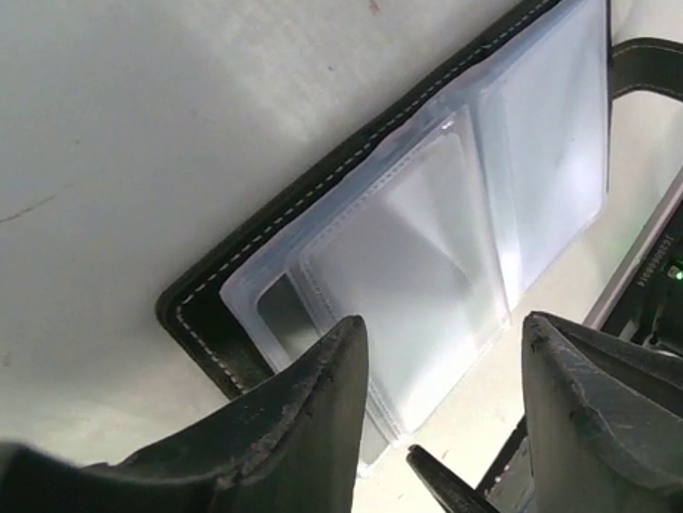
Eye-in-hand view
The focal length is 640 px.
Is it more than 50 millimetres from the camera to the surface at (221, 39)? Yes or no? yes
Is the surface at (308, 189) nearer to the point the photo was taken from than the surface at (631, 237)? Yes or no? yes
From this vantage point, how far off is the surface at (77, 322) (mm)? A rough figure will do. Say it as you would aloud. one hundred twenty-three millimetres
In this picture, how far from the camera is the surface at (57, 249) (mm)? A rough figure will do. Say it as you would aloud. one hundred fifteen millimetres
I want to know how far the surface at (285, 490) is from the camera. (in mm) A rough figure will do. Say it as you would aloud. seventy-four millimetres
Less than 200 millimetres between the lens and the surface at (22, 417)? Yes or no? yes
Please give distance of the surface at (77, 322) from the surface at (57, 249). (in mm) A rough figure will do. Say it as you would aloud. sixteen millimetres
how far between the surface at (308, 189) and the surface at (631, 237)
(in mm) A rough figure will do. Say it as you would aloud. two hundred twenty-eight millimetres
